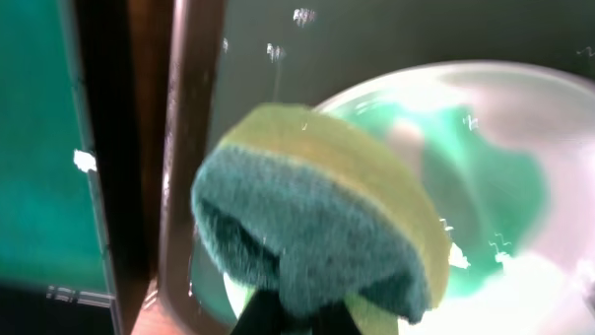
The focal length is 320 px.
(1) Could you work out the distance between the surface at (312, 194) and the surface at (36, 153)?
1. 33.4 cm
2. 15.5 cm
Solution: 2. 15.5 cm
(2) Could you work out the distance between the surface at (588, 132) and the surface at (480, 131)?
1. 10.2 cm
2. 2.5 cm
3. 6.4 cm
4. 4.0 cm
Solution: 4. 4.0 cm
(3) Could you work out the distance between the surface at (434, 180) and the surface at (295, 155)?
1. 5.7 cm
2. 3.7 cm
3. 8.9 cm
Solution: 3. 8.9 cm
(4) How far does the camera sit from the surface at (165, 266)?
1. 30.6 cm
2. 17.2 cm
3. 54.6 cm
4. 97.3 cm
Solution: 2. 17.2 cm
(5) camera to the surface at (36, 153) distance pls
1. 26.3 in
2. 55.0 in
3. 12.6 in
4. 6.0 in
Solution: 4. 6.0 in
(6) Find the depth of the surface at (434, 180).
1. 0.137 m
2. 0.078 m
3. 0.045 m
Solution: 1. 0.137 m
